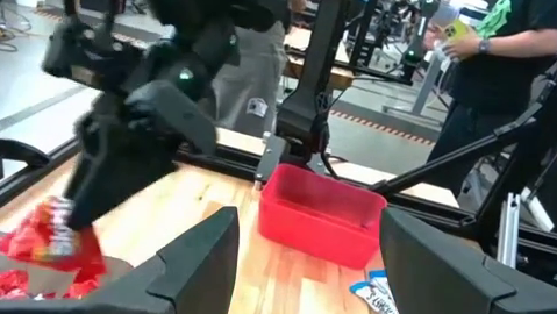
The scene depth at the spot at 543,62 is 131.8 cm.
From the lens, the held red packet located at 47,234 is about 25.5 cm away.
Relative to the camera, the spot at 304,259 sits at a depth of 53.9 cm.
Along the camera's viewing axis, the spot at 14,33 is 369.1 cm out.
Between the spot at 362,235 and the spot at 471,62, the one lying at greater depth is the spot at 471,62.
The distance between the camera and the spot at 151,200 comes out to 57.5 cm.
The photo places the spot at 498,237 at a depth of 63.7 cm.
